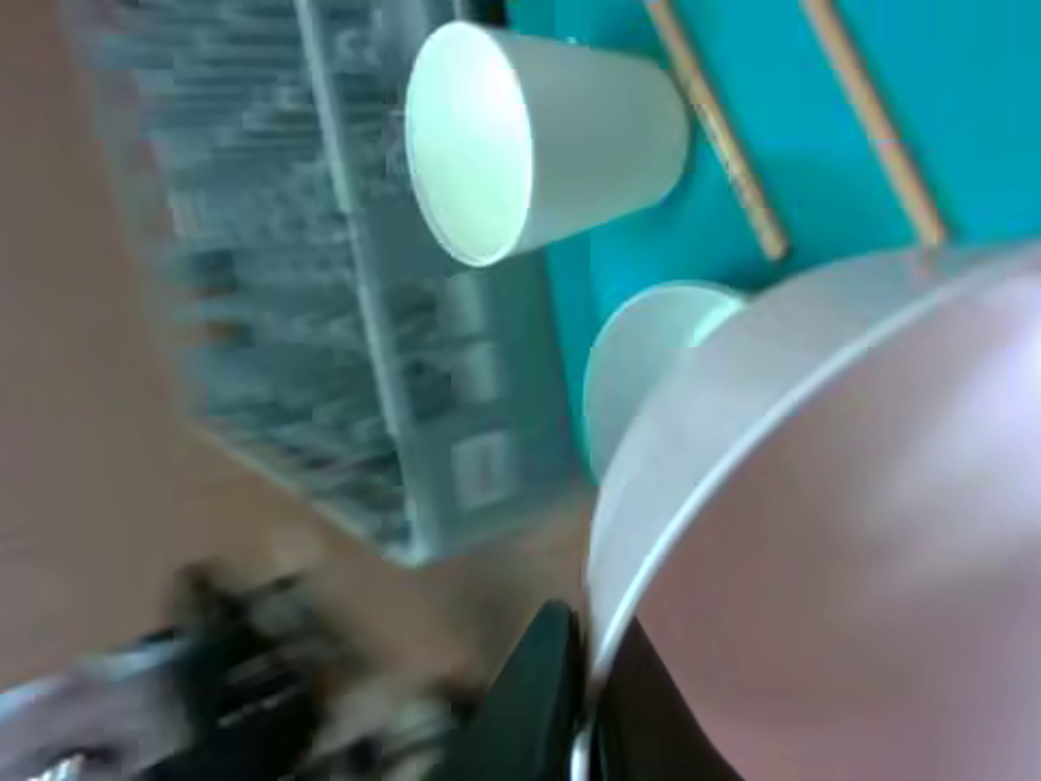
To fit around the white cup at (543, 118), the fingers should spread 6.8 cm.
Physically, the white cup at (543, 118) is about 10.1 cm in length.
